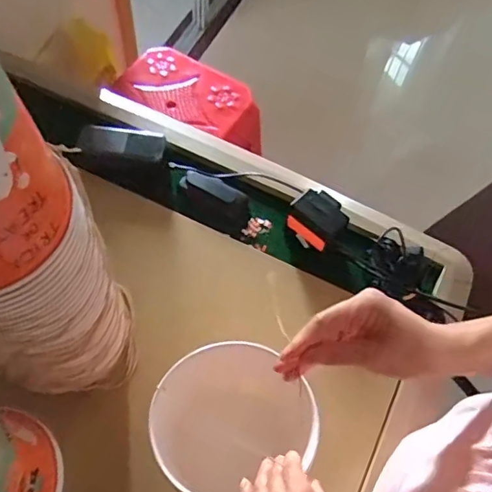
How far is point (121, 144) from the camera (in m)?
0.74
